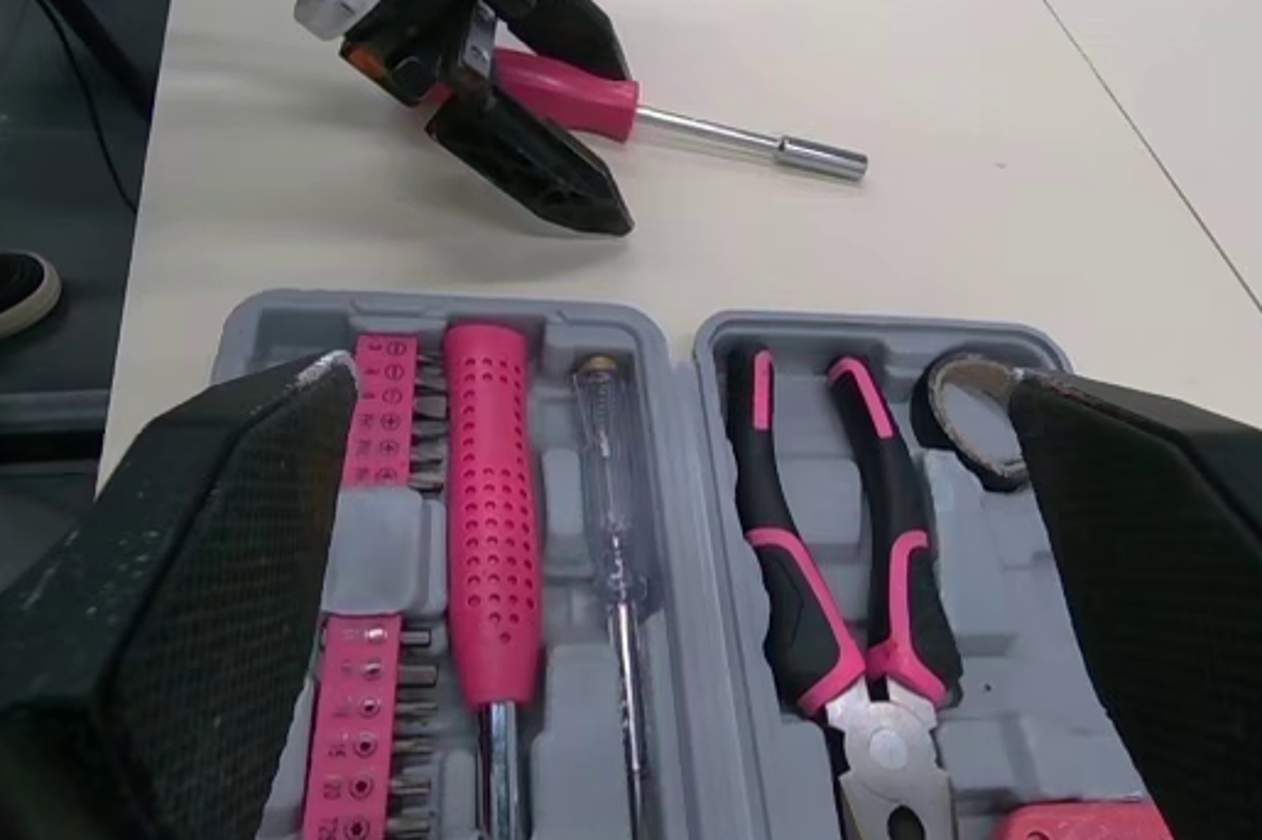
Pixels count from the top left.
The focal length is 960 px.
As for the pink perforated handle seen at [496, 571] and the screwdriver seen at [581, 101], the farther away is the screwdriver.
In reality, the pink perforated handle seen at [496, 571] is two centimetres wide.
